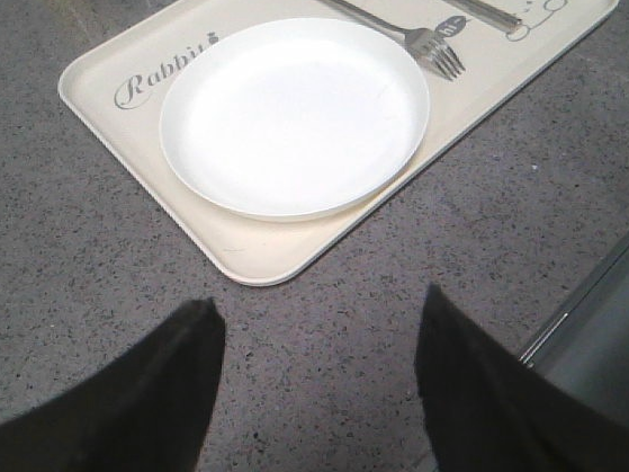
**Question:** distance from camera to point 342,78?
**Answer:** ~15.9 inches

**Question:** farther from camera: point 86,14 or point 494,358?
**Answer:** point 86,14

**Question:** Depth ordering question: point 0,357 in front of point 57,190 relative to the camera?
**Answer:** yes

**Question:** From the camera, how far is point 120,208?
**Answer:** ~14.5 inches

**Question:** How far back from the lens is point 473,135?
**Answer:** ~14.5 inches

